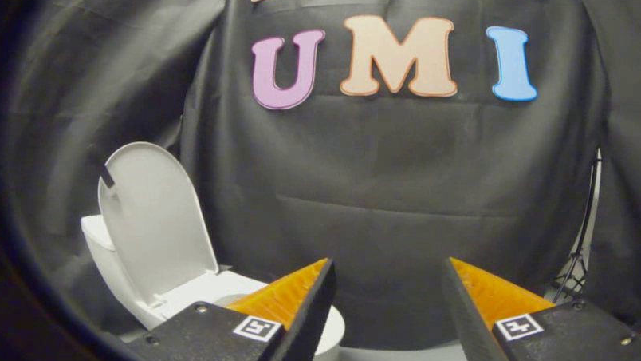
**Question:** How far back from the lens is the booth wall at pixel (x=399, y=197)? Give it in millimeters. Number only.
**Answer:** 724

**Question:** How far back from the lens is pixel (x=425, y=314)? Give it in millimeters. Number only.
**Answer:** 755

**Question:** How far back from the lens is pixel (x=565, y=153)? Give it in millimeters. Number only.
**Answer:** 518

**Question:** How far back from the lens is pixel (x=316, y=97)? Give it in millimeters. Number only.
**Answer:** 770

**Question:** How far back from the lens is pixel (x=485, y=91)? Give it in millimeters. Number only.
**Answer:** 584

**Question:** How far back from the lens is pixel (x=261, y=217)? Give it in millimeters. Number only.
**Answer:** 909

